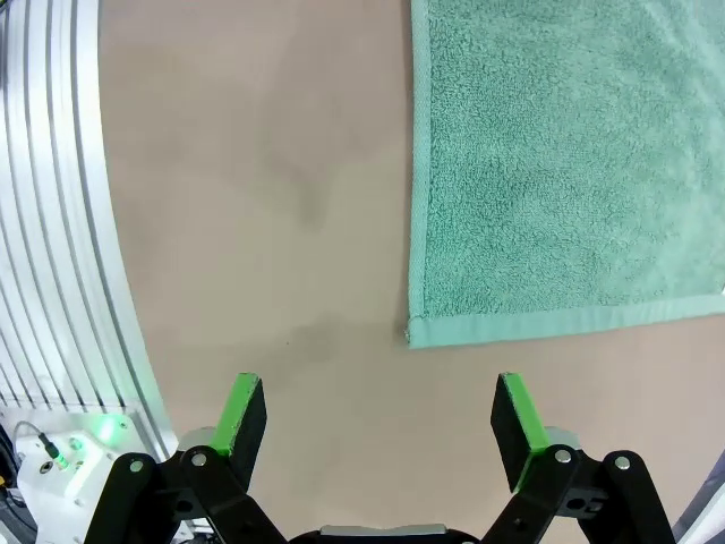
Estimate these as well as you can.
Is the surface at (142,333) out past 400 mm from the camera? Return a boolean.

False

What's the camera's distance to the surface at (594,211)? (in mm) Number only.

203

Quick one: depth of the surface at (556,254)? (in mm) Number only.

211

From the viewpoint of this shot, is the surface at (698,163) under 100 mm away? Return a boolean.

False

